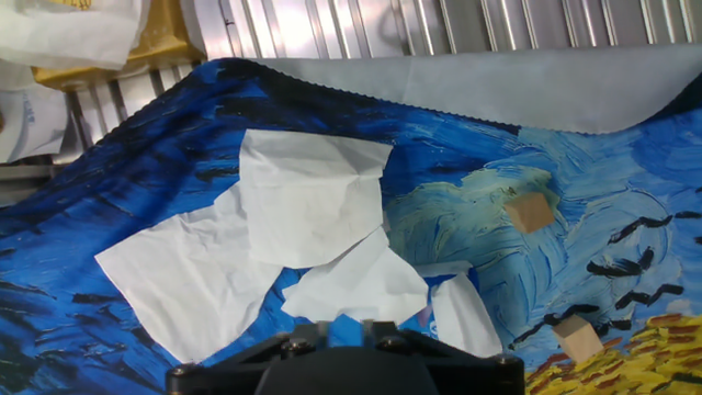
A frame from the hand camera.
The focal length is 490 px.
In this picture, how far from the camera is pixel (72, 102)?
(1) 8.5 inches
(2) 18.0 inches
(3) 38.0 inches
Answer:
2
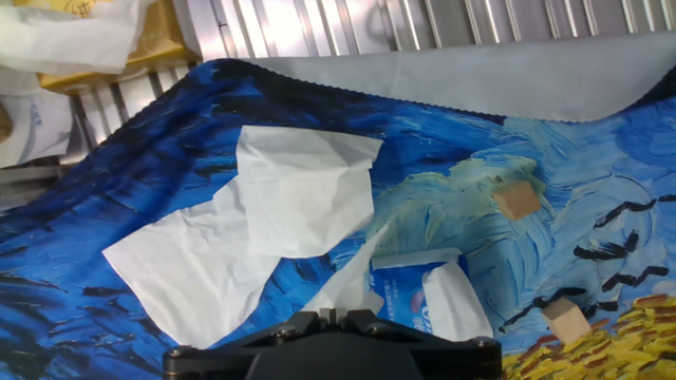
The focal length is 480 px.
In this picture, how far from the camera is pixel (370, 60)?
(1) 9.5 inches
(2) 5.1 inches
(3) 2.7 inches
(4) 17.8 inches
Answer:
4
